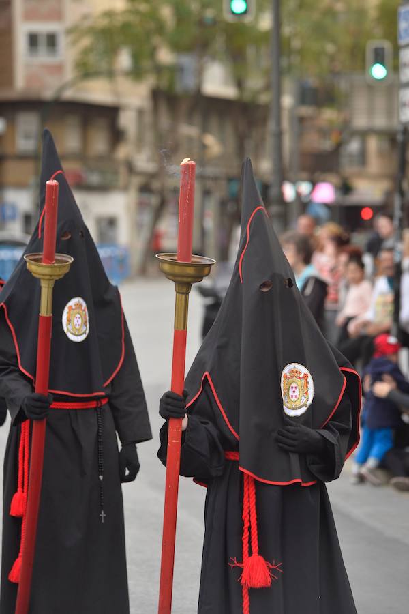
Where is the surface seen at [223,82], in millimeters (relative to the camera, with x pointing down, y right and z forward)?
(-9662, 806, 52000)

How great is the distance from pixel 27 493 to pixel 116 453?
1.49ft

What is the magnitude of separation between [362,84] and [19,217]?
89.0 ft

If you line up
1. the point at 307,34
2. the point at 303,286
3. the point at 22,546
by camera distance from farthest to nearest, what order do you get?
the point at 307,34 → the point at 303,286 → the point at 22,546

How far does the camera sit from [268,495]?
4.11 m

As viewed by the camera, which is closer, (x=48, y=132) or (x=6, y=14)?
(x=48, y=132)

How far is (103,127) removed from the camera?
45.5 metres

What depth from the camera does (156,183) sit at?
47938 mm

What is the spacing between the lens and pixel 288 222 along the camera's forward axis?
135 ft

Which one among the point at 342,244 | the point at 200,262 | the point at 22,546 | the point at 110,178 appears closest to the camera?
the point at 200,262

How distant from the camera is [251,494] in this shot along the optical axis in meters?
4.10

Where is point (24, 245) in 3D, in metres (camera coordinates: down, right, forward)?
(-1.57, -4.59, 30.75)

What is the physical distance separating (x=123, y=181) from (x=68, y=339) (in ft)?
137

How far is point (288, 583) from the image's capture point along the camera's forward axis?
409cm

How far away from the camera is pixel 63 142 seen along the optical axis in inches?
1731

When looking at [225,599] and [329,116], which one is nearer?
[225,599]

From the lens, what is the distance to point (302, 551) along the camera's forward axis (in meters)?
4.12

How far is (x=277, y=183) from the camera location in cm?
1595

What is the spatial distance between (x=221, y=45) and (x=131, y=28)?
3088 mm

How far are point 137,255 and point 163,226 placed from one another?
2685mm

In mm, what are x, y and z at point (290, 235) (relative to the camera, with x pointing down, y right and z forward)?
(-552, 669, 9375)

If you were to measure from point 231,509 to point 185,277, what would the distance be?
0.88 metres
